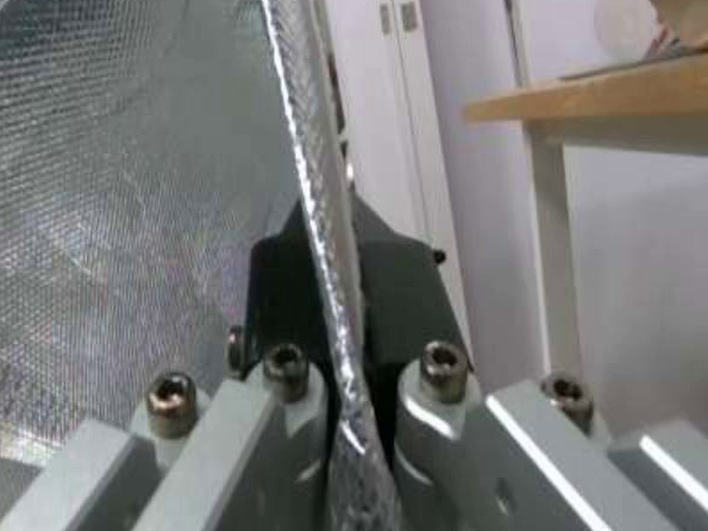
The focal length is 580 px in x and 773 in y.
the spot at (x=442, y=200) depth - 47.5 inches
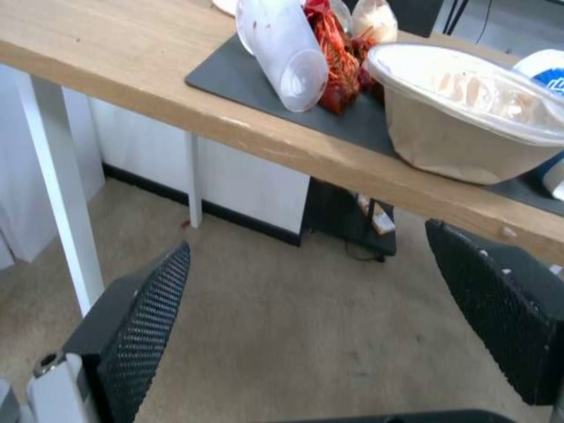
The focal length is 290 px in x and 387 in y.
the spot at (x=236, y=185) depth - 46.2 inches
